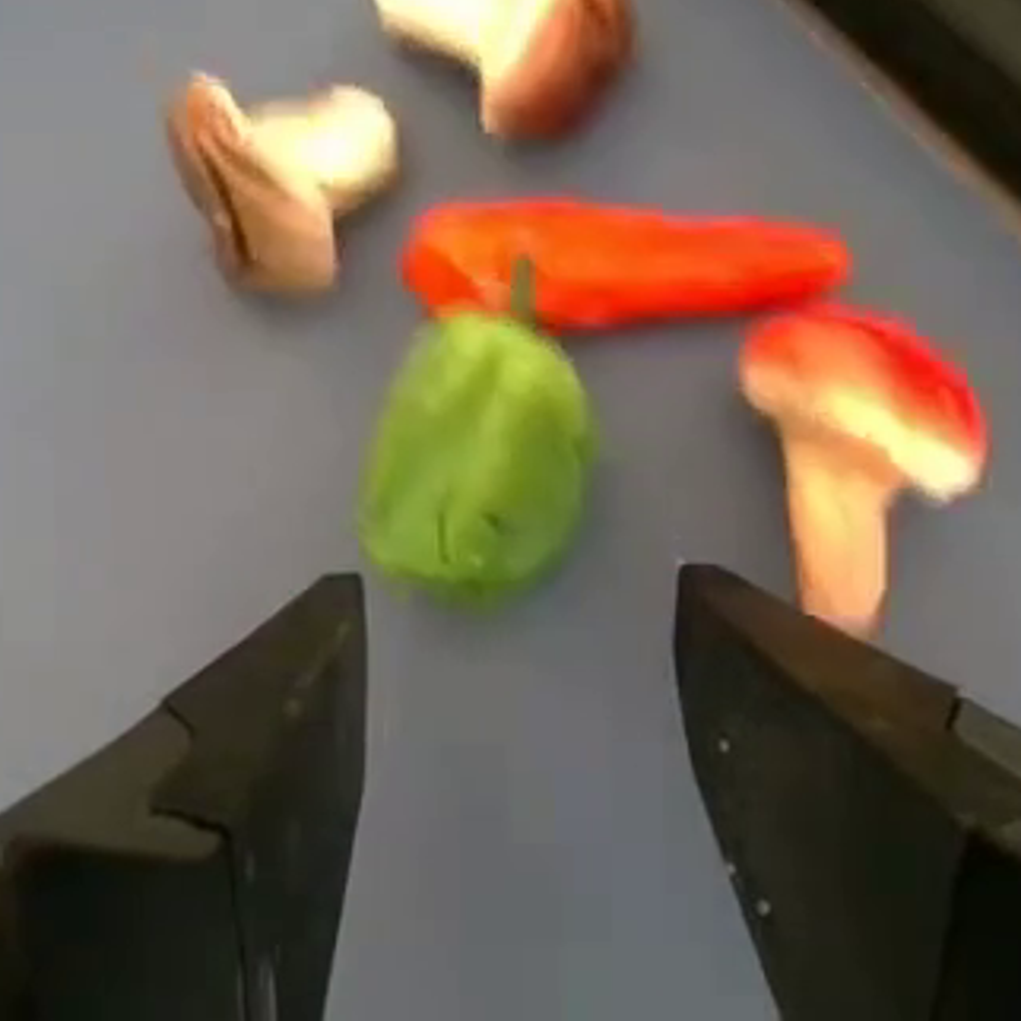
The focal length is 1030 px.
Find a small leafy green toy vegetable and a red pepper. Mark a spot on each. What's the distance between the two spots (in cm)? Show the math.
Small leafy green toy vegetable: at (483, 439), depth ≈ 11.4 cm
Red pepper: at (632, 264), depth ≈ 13.1 cm
Gap across the image ≈ 3.0 cm
Depth gap = 13.1 − 11.4 = 1.7 cm
Distance = √(gap across the image² + depth gap²) = √(3.0² + 1.7²) = 3.4 cm
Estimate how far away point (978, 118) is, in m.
0.137
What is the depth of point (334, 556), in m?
0.139
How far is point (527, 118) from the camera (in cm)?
13.8
